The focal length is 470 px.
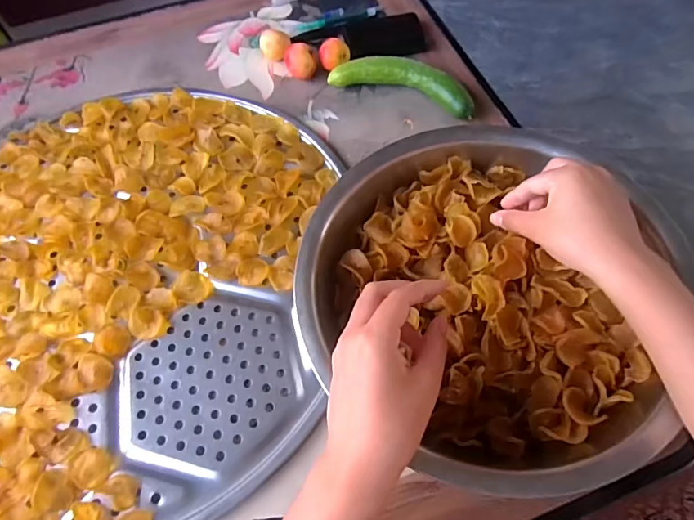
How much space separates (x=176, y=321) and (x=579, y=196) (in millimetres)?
373

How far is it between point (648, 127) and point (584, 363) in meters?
1.347

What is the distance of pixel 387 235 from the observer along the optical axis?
420 mm

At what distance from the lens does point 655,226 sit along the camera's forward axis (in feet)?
1.231

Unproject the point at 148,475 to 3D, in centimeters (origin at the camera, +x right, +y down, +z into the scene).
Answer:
(-16.2, 17.6, 39.5)

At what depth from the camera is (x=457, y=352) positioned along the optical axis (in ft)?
1.254

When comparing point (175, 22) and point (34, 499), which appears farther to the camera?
point (175, 22)

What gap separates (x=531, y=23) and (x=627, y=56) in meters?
0.368

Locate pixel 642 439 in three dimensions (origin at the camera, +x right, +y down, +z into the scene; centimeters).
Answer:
(19.1, 11.6, 30.0)

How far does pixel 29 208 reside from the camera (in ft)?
1.755

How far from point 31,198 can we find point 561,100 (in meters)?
1.483

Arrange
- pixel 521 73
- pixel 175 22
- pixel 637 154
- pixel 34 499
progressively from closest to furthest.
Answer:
pixel 34 499 < pixel 175 22 < pixel 637 154 < pixel 521 73

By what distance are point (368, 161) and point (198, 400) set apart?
0.263 metres

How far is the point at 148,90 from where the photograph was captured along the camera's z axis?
62.2 centimetres

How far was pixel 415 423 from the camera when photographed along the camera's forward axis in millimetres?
273

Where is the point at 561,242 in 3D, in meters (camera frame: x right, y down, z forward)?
(0.157, -0.013, 0.337)

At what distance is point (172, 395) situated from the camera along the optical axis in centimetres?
43.0

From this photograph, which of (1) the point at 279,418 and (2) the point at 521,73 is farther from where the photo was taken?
(2) the point at 521,73

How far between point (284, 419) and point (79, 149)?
41.5 centimetres

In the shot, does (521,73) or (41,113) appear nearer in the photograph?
(41,113)

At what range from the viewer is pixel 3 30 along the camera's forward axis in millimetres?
1787

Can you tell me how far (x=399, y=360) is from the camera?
0.287m

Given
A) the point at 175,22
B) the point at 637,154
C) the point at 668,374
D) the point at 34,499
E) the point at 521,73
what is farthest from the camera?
the point at 521,73
